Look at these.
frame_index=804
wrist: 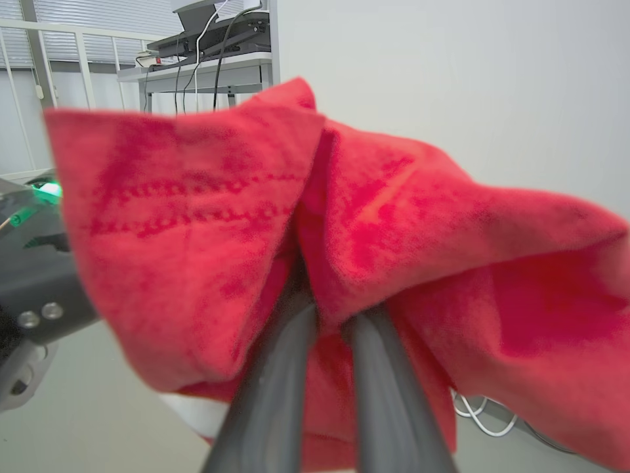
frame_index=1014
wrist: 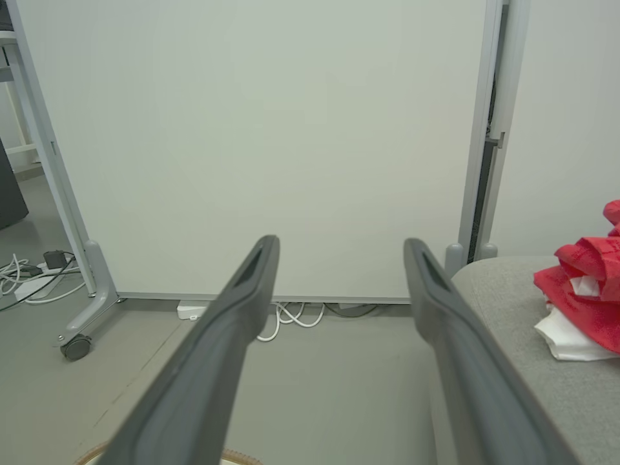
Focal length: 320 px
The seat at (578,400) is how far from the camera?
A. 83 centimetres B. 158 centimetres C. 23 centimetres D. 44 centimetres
C

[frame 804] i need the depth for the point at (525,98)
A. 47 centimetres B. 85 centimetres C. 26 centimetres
A

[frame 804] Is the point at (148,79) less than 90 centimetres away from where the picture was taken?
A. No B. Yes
A

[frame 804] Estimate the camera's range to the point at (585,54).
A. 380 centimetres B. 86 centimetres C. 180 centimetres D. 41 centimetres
D

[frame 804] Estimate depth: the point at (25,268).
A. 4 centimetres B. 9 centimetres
B

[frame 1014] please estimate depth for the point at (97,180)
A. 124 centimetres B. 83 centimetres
B

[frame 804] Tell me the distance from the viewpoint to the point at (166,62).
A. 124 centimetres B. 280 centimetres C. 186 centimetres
A

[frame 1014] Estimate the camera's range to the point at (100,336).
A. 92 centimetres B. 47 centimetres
A

